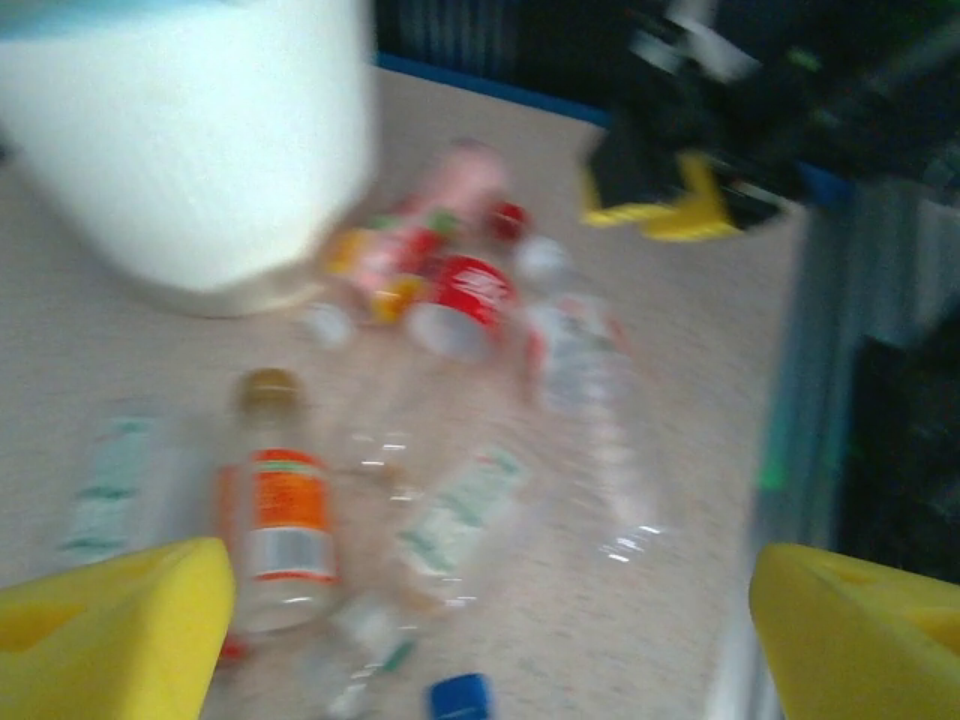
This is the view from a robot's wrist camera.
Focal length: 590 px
<question>Which direction would be a mistaken instruction for sliding from the blue cap seen at [458, 695] over to the orange-labelled bottle seen at [278, 518] in this image, right or left?</question>
<answer>right</answer>
<question>Looking from the bottom of the picture upward, is the orange-labelled bottle seen at [278, 518] seen earlier than the blue cap seen at [458, 695]?</question>
<answer>no</answer>
<question>Trimming the image from the bottom edge upward, which of the blue cap seen at [458, 695] or the orange-labelled bottle seen at [278, 518] stays visible longer?</question>
<answer>the orange-labelled bottle</answer>
<question>If someone who confuses left with right were asked to point at the object on the right here, which would they point at, the blue cap seen at [458, 695] or the orange-labelled bottle seen at [278, 518]?</question>
<answer>the orange-labelled bottle</answer>
